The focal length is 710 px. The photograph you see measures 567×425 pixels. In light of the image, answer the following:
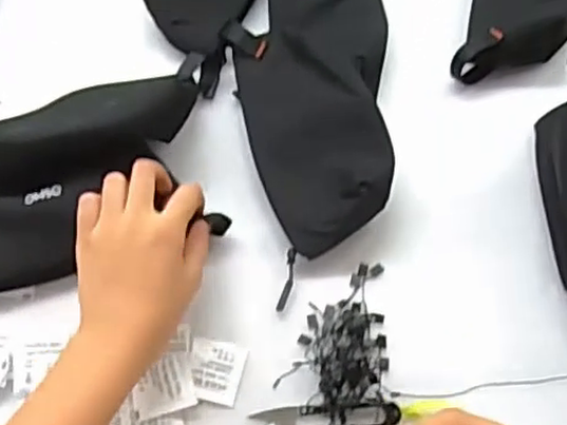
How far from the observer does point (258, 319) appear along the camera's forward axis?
52.5 cm

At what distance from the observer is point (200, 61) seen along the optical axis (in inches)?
23.83

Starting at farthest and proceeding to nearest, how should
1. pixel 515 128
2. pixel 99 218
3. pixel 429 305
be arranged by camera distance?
pixel 515 128 > pixel 429 305 > pixel 99 218

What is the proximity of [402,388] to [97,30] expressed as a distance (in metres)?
0.413

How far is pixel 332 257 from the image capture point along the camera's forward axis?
0.546 meters

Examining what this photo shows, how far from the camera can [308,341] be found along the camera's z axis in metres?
0.515

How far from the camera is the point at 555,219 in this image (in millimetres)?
539

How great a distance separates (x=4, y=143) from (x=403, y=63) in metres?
0.337

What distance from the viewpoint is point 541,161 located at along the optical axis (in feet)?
1.891

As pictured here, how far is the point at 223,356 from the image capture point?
50.9cm

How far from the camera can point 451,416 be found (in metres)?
0.323

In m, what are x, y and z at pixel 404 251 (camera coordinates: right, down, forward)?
(0.095, 0.031, 0.552)

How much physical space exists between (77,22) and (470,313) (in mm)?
428

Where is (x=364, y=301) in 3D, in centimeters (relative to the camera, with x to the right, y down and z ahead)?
(6.1, 6.7, 53.0)

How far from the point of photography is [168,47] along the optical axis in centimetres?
64.0

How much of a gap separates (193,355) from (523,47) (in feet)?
1.234

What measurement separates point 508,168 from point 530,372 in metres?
0.167

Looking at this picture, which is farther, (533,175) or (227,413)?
(533,175)

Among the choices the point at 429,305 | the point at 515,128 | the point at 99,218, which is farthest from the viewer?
the point at 515,128

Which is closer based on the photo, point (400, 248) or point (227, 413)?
point (227, 413)

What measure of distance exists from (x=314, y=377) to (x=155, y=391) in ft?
0.362

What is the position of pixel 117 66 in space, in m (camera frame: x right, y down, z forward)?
(-0.147, -0.129, 0.640)
